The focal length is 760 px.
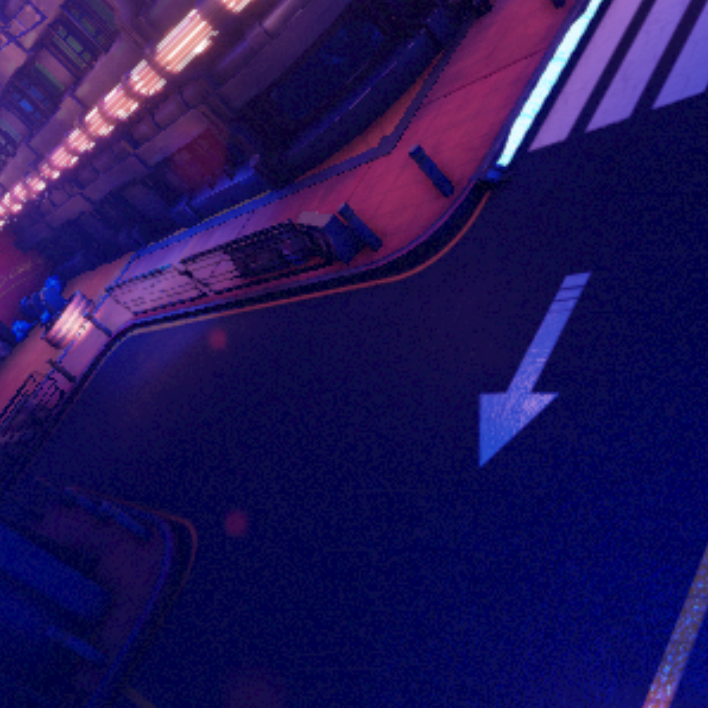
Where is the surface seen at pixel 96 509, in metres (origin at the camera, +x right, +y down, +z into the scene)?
(-5.20, 3.14, 14.44)

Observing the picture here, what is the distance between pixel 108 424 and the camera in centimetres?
1891

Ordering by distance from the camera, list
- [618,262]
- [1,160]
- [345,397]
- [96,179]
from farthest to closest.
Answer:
[1,160] > [96,179] > [345,397] > [618,262]

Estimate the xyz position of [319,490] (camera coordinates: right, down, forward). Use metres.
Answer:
(-0.55, 2.00, 10.90)

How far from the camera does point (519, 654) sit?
7.16m

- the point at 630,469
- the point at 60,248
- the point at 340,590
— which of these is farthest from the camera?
the point at 60,248

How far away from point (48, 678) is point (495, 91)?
13317 millimetres

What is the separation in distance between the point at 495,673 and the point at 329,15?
15052mm

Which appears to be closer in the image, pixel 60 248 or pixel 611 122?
pixel 611 122

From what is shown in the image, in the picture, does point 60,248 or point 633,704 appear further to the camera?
point 60,248

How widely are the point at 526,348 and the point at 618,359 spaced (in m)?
1.36

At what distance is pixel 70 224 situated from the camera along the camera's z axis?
30839mm

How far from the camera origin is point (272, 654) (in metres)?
9.22

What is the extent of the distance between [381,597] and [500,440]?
2.29 meters

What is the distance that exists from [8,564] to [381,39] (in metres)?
14.7

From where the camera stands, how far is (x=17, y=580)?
11489 mm

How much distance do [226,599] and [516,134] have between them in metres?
9.07

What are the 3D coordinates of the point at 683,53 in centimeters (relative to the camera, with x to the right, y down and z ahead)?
(455, -422, 1229)

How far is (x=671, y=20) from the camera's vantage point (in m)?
13.2

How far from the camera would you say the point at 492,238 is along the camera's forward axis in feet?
40.5

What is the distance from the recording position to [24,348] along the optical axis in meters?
32.5

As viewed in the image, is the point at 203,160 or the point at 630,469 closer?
the point at 630,469

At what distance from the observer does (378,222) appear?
15.1 meters
